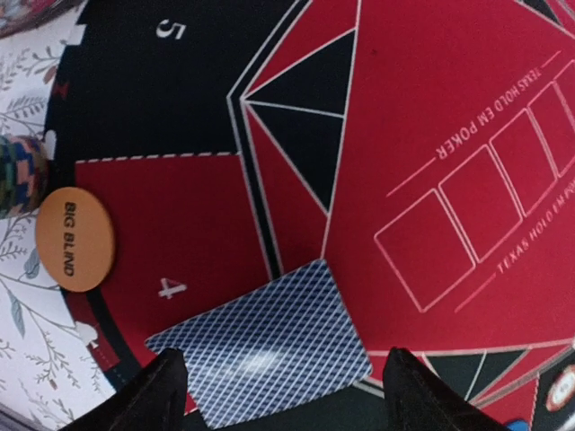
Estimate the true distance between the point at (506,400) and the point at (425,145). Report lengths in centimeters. The distance from the point at (506,400) to the point at (425,145) is 16.9cm.
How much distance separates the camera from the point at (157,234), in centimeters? The point at (157,234) appears at a camera distance of 12.0cm.
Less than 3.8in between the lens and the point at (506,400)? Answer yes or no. No.
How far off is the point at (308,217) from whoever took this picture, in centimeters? The range from the camera to the point at (308,217) is 12.1cm.
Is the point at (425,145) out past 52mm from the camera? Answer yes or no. Yes.
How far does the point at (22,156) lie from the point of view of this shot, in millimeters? The distance between the lens and the point at (22,156) is 100mm.
